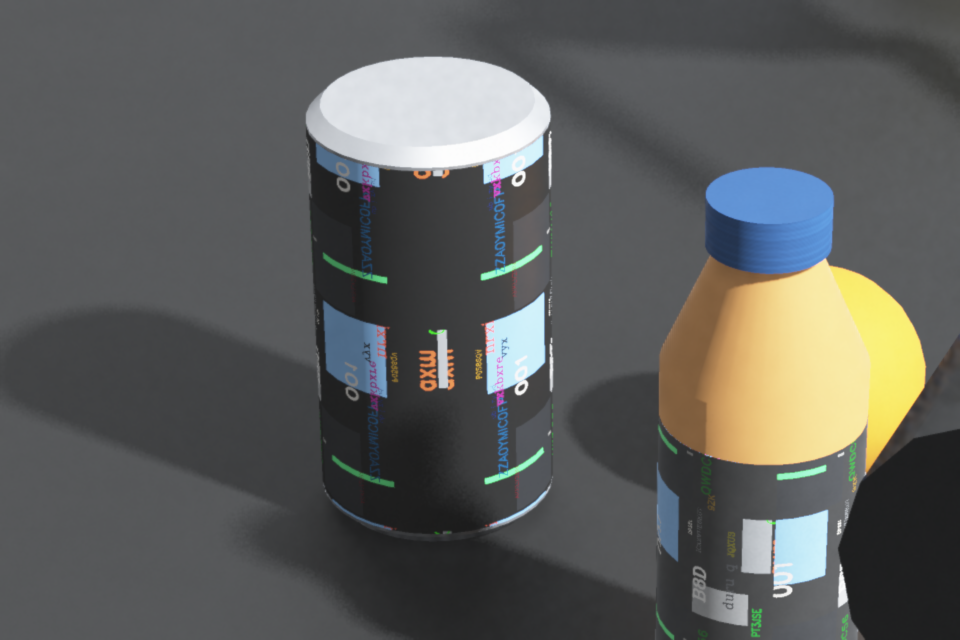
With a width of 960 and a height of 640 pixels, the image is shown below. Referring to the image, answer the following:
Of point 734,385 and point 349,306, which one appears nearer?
point 734,385

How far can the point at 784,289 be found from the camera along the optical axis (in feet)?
2.418

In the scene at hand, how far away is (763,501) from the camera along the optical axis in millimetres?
751

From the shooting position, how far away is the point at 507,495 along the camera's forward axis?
0.875 metres

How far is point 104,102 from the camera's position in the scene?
1.142m

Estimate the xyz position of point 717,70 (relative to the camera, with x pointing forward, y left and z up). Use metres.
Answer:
(1.157, -0.087, 0.092)

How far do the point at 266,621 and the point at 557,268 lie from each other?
0.218 meters

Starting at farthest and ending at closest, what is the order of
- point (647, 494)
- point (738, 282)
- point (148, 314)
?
point (148, 314), point (647, 494), point (738, 282)

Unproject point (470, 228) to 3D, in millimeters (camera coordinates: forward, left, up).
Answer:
(830, 3, 24)

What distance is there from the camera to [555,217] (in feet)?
3.459

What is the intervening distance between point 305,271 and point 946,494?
0.524 metres

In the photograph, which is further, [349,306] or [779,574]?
[349,306]

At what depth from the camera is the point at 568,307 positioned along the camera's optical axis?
99.9 centimetres

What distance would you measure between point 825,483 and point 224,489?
21.9cm

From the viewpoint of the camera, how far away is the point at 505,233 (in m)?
0.836

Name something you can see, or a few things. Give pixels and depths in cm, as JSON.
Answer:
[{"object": "bottle", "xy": [760, 423], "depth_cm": 74.1}]

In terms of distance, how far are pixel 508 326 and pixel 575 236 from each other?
7.69 inches

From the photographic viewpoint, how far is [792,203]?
28.99 inches
